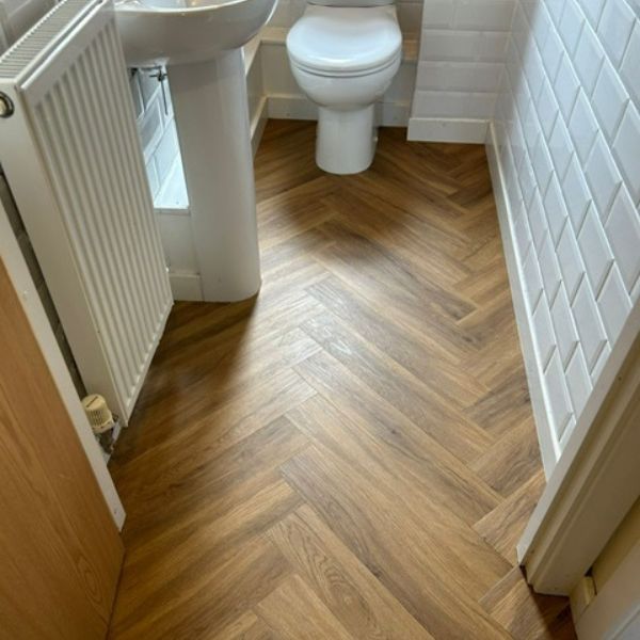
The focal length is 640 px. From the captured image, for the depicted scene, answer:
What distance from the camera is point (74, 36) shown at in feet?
3.39

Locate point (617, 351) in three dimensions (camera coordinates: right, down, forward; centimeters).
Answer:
(43, 5, 93)

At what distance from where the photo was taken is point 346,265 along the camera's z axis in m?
2.02

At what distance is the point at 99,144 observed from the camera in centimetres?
117

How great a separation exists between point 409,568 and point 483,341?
71 cm

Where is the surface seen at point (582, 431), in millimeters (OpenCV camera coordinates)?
(422, 179, 1030)

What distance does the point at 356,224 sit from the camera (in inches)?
85.9

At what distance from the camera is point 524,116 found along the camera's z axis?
196 centimetres

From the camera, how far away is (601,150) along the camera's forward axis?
130cm

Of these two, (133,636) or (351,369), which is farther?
(351,369)

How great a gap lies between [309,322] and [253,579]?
76 centimetres

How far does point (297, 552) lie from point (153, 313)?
2.11 feet

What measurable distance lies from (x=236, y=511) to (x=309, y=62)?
54.8 inches

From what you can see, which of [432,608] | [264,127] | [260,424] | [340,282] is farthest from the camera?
[264,127]

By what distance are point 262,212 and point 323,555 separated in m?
1.26

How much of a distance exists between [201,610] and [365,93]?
1.60 meters

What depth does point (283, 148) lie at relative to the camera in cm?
254

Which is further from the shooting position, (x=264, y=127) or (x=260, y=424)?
(x=264, y=127)

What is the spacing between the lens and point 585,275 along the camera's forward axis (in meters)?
1.34

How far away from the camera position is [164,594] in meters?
1.27

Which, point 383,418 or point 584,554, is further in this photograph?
point 383,418

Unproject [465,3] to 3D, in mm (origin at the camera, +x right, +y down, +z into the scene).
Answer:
(498, -1083, 2199)

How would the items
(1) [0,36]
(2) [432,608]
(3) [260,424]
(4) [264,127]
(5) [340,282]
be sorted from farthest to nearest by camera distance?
(4) [264,127], (5) [340,282], (3) [260,424], (2) [432,608], (1) [0,36]
